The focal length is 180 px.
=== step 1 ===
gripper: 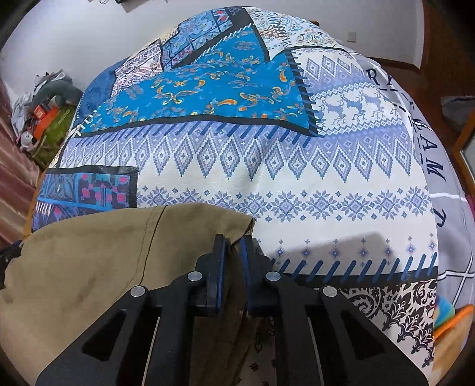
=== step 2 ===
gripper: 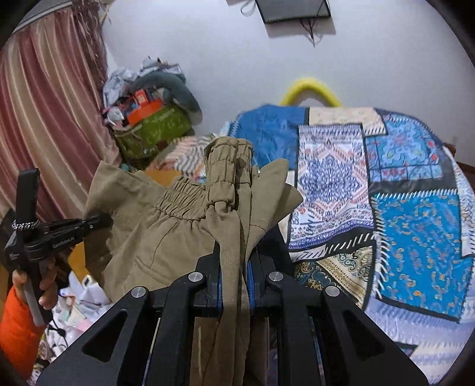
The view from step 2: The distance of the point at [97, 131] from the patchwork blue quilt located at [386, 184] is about 1887 mm.
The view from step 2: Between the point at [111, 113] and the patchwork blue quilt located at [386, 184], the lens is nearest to the patchwork blue quilt located at [386, 184].
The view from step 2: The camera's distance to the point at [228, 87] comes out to 1154 mm.
